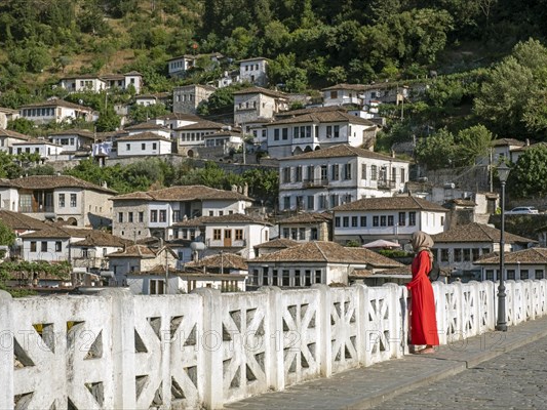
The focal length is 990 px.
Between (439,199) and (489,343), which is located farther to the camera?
(439,199)

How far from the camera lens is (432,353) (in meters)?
15.9

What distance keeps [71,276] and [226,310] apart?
57.1 metres

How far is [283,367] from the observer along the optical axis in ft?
35.9

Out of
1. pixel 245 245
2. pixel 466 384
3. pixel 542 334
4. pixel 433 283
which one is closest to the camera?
pixel 466 384

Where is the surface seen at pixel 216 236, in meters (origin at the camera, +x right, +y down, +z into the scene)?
(-4.10, 2.23, 70.58)

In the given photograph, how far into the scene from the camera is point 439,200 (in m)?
74.5

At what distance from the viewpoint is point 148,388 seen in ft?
27.2

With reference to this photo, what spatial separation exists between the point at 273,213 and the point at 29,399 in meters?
72.0

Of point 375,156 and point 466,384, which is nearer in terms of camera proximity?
point 466,384

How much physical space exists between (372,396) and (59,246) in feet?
207

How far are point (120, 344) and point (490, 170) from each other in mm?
70559

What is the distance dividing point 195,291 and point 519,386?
554 cm

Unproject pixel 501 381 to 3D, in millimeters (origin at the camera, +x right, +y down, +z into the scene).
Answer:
(3030, 2354, 13212)

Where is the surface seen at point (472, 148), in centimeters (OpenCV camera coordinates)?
(1605, -459, 8009)

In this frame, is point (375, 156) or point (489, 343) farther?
point (375, 156)

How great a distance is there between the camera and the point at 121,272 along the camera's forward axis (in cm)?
6481

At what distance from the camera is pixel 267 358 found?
1051 cm

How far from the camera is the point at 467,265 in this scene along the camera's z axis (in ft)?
202

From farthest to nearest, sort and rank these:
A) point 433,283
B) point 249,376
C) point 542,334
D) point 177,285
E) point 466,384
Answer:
point 177,285
point 542,334
point 433,283
point 466,384
point 249,376

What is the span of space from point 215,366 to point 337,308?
142 inches

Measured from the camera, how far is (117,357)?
7902mm

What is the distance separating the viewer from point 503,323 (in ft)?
72.2
